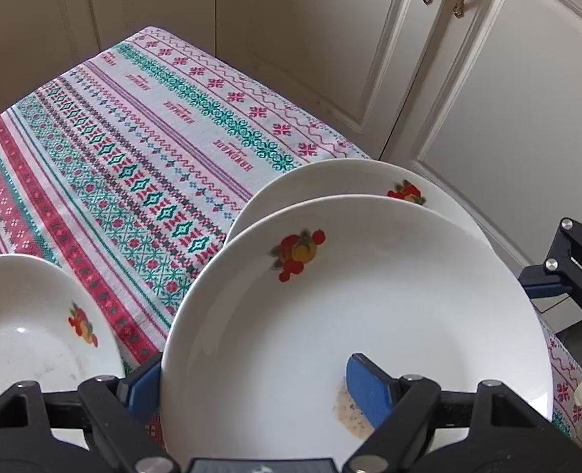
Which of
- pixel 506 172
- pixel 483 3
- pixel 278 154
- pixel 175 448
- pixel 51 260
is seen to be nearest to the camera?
pixel 175 448

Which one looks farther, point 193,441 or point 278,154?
point 278,154

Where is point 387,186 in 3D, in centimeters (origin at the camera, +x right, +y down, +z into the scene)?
(6.7, -3.5, 24.5)

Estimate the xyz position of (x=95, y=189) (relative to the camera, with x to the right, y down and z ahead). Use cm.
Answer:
(-14.5, -3.8, 24.6)

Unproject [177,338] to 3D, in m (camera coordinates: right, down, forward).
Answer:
(-0.042, 0.038, 0.128)

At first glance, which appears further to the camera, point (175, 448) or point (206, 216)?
point (206, 216)

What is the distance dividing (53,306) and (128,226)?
3.01 inches

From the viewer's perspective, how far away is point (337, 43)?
757 mm

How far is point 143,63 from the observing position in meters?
0.331

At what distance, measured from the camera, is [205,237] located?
23.4 centimetres

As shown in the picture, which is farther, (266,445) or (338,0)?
(338,0)

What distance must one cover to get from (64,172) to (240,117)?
0.500ft

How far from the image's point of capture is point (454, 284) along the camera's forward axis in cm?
16.2

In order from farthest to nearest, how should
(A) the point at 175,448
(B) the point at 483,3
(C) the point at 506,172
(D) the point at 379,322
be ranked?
(C) the point at 506,172 > (B) the point at 483,3 > (D) the point at 379,322 > (A) the point at 175,448

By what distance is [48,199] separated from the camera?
9.26 inches

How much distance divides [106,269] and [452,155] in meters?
0.745

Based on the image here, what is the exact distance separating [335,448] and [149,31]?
0.452 m

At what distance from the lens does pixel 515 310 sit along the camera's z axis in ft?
0.492

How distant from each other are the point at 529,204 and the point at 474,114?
22.2 cm

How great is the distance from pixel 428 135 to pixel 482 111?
6.24 inches

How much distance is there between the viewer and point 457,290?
0.532 ft

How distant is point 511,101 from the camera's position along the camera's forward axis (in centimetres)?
56.1

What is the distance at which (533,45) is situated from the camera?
458 millimetres
